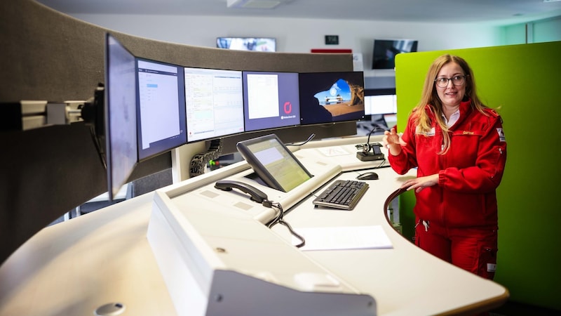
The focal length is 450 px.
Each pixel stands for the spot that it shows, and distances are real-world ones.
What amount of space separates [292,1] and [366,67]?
91.0 inches

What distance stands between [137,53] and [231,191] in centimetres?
67

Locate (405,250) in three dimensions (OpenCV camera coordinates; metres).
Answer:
(0.32, 0.23, 1.14)

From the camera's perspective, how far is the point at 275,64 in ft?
8.57

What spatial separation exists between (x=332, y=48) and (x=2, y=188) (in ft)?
22.8

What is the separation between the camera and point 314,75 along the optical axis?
2607mm

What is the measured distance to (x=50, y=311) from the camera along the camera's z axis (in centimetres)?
87

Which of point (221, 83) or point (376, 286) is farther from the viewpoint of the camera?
point (221, 83)

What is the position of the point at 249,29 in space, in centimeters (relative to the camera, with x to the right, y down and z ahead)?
(-47, -195, 683)

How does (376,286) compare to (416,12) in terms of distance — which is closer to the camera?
(376,286)

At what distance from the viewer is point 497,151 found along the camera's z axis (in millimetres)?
1699

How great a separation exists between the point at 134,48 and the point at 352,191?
3.24ft

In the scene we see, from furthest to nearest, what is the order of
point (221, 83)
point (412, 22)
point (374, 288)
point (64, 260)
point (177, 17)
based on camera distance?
point (412, 22) > point (177, 17) > point (221, 83) > point (64, 260) > point (374, 288)

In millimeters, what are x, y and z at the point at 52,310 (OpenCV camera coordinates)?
(-444, 298, 873)

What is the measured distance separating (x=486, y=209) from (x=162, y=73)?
1.32 m

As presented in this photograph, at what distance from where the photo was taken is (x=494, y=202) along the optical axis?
5.78 ft

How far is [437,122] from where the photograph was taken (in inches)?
71.5

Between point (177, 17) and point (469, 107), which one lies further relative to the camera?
point (177, 17)

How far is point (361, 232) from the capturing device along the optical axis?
4.20 ft

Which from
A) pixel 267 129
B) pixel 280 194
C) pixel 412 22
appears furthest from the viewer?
pixel 412 22

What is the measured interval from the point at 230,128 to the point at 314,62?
981mm

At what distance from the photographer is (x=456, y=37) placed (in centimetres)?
863

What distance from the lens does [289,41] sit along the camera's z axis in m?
7.13
